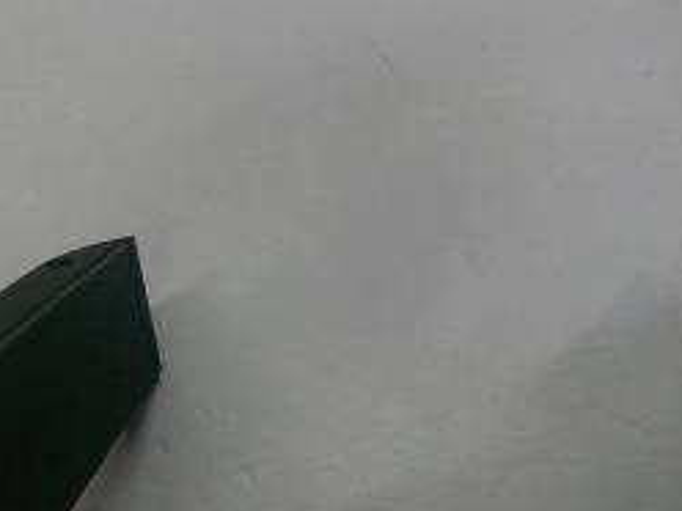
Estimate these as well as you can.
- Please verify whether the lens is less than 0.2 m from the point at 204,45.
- yep
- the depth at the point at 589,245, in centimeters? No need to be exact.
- 13 cm
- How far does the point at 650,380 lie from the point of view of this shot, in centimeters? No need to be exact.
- 12 cm
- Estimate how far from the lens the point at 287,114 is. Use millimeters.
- 148 mm
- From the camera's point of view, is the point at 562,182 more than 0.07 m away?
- yep
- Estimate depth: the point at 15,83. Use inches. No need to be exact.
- 6 in
